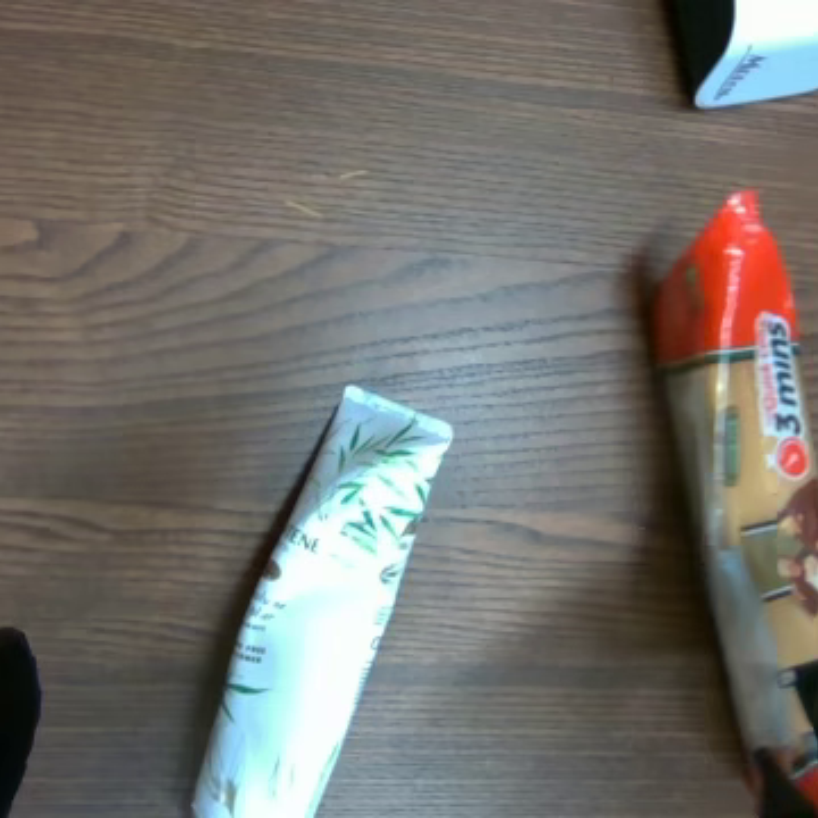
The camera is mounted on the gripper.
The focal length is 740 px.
Input: what's the side-to-side gap from the fingers to the packet @ (723, 294)
Output: right 4.9 in
Input: what's the side-to-side gap from the fingers to the tube @ (319, 612)
Output: left 1.5 in
Input: if the hand moves 5.5 in straight ahead, does it still fall short of the packet @ (723, 294)
Return a boolean.
Output: true
Input: Distance the end effector must still advance to come level with the tube @ (319, 612)?
Output: 6.2 in
